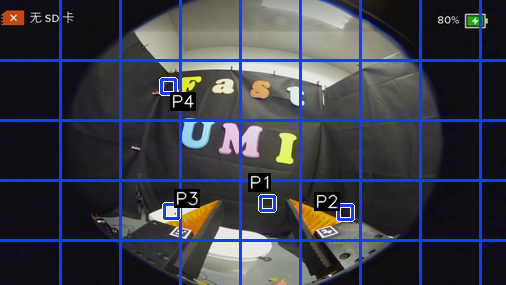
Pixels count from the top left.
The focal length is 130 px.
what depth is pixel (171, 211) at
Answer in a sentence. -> Along the camera's viewing axis, pixel (171, 211) is 531 mm out.
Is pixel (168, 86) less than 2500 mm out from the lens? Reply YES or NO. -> YES
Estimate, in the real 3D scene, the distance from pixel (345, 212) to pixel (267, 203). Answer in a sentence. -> Measured in 3D, the distance from pixel (345, 212) to pixel (267, 203) is 656 mm.
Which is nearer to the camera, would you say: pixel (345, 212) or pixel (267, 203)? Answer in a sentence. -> For pixel (345, 212) versus pixel (267, 203), closer to the camera is pixel (345, 212).
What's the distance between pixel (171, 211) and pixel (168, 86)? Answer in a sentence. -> The Euclidean distance from pixel (171, 211) to pixel (168, 86) measures 1531 mm.
